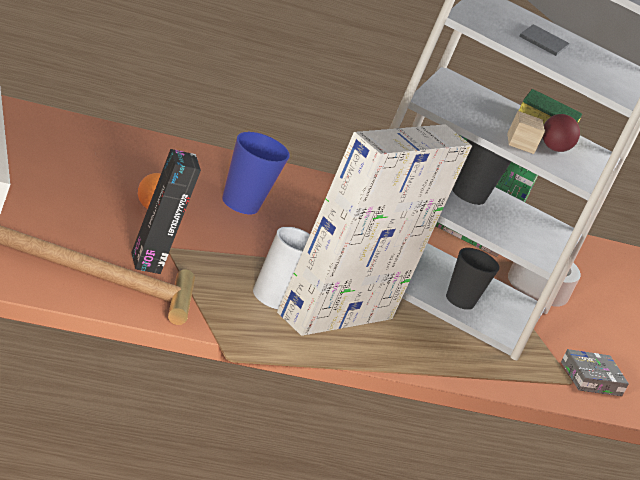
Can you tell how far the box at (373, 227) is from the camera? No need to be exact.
2.8 metres

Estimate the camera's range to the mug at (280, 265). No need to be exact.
2.8 metres

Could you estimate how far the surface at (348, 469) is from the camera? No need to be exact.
4.3 metres

